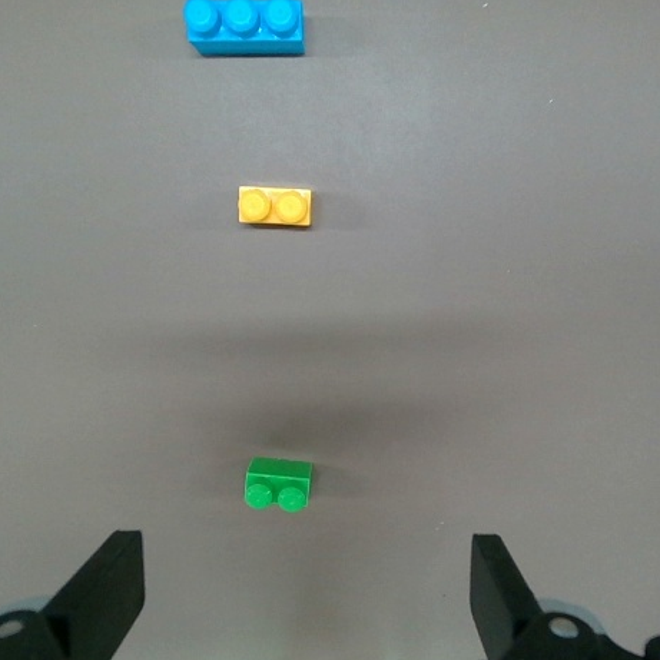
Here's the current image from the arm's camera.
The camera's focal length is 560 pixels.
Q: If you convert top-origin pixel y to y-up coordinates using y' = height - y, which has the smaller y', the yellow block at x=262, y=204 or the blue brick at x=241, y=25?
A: The yellow block.
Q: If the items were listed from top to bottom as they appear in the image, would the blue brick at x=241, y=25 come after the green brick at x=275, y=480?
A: No.
